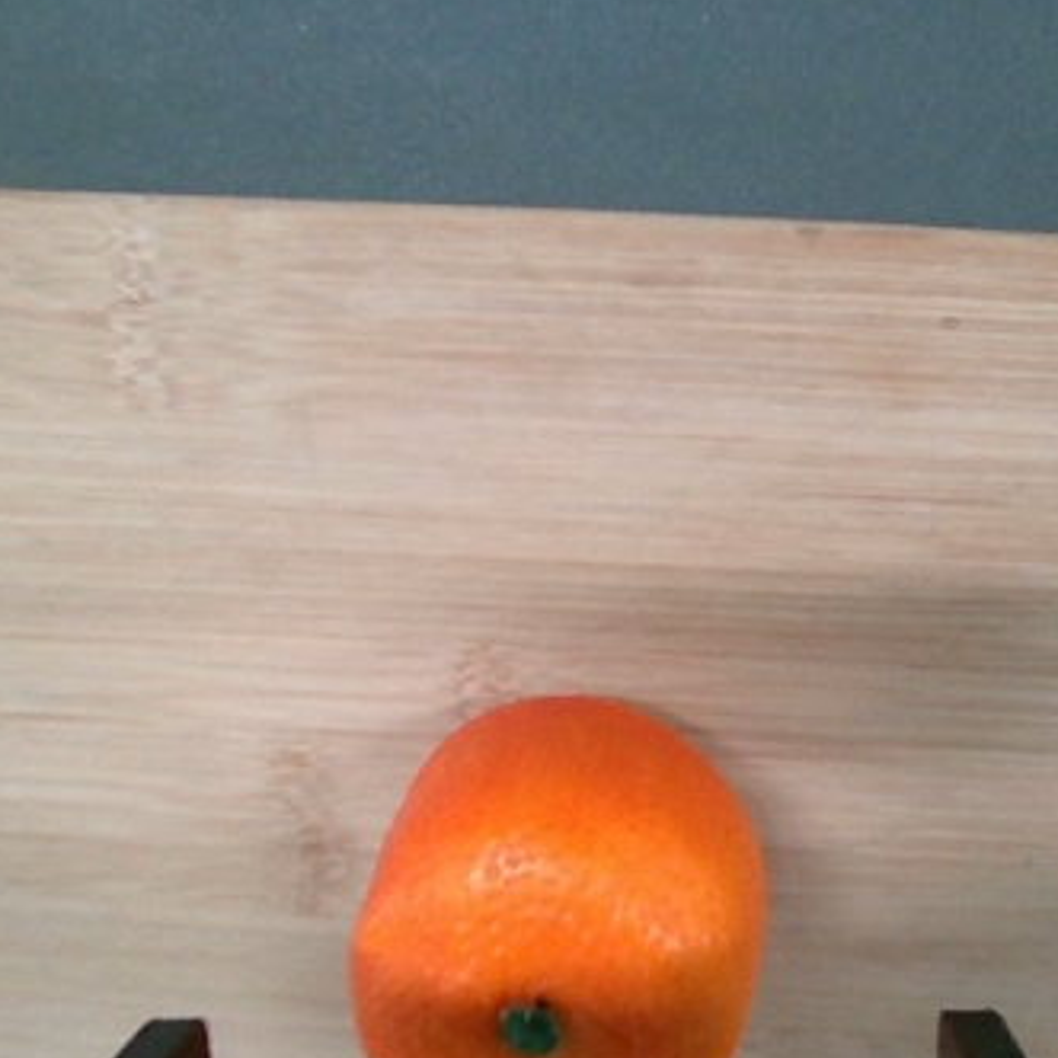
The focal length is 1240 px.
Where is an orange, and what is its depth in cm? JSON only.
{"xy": [560, 925], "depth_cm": 17.4}
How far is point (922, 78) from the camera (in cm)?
20.0
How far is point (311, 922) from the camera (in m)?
0.235
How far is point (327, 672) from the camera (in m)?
0.221
